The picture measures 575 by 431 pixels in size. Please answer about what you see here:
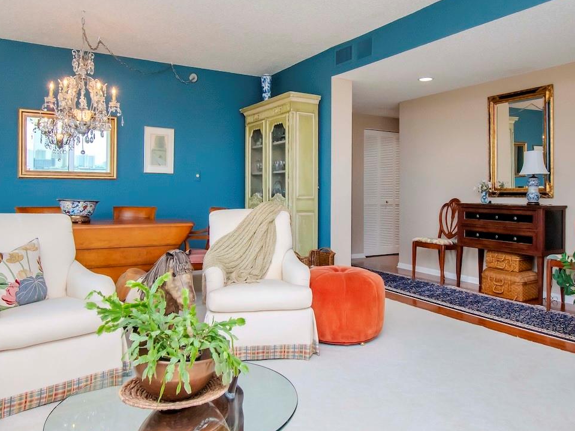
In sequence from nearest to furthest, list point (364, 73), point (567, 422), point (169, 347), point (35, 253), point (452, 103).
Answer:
point (169, 347)
point (567, 422)
point (35, 253)
point (364, 73)
point (452, 103)

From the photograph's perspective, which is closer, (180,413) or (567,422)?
(180,413)

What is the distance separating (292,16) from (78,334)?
119 inches

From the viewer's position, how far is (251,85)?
6.33 m

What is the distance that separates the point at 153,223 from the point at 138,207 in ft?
2.74

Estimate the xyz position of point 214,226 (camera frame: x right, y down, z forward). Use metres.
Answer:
(-0.55, 0.08, 3.74)

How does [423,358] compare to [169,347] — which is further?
[423,358]

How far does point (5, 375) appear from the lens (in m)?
2.34

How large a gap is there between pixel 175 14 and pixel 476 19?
7.92 ft

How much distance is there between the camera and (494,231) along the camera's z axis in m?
4.88

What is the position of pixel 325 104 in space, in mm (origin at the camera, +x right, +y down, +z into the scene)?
(413, -1196, 5192)

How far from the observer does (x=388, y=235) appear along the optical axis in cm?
787

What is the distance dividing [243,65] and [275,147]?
112 centimetres

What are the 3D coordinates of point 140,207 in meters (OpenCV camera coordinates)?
(-1.47, -0.09, 4.91)

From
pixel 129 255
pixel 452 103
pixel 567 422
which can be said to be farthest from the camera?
pixel 452 103

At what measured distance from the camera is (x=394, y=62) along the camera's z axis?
174 inches

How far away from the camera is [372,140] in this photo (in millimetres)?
7640

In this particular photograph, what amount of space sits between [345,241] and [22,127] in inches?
140

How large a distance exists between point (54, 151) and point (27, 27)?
49.2 inches

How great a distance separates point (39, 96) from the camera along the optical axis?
506 centimetres

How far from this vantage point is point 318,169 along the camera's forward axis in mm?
5380

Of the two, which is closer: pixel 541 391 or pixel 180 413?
pixel 180 413

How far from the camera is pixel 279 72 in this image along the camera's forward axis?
610 centimetres
